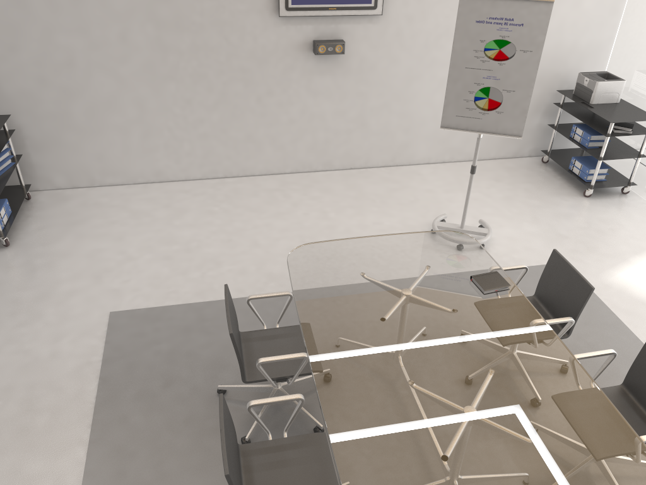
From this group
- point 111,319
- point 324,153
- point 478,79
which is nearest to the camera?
point 111,319

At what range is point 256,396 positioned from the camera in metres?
3.56

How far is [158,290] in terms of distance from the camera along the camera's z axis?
443 cm

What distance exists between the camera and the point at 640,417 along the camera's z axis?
2964mm

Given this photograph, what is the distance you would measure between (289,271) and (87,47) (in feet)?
10.5

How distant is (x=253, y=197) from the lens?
18.9 feet

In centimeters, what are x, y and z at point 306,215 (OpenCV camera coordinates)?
(-16, -26, 547)

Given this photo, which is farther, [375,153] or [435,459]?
[375,153]

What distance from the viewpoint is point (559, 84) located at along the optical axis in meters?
6.32

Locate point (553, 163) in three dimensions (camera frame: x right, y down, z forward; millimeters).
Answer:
(2735, -939, 6635)

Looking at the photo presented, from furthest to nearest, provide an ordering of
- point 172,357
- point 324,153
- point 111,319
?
point 324,153 > point 111,319 > point 172,357

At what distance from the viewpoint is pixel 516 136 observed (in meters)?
4.56

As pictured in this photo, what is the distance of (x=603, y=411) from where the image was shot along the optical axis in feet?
8.59

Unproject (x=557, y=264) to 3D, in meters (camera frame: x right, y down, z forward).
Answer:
(1.50, 0.14, 3.58)

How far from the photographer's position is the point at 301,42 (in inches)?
216

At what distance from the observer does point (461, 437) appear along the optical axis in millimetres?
2472

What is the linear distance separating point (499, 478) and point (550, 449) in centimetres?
30

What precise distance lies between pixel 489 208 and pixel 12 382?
14.5 feet

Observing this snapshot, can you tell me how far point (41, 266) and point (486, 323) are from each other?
3.61 meters

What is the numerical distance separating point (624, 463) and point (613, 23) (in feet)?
17.3

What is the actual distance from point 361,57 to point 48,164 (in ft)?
10.9

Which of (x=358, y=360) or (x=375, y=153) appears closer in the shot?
(x=358, y=360)

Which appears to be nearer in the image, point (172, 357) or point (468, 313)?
point (468, 313)
